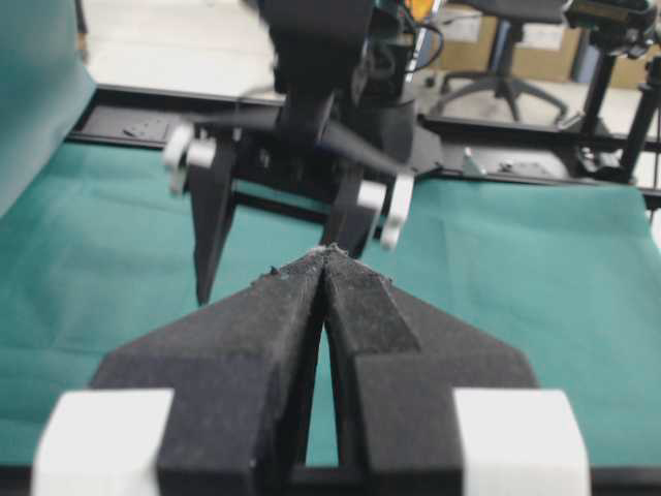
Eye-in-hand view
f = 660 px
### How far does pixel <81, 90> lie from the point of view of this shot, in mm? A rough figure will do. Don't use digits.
Seven hundred ninety-five millimetres.

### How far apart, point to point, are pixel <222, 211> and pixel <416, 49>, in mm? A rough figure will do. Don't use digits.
Four hundred twenty-four millimetres.

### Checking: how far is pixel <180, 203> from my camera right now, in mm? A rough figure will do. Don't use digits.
Six hundred fifty-nine millimetres.

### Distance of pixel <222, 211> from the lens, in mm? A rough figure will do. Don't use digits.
Three hundred thirty-three millimetres.

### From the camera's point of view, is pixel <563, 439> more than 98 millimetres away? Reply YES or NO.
NO.

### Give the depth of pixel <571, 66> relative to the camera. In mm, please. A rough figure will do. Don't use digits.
Two thousand nine hundred thirty millimetres.

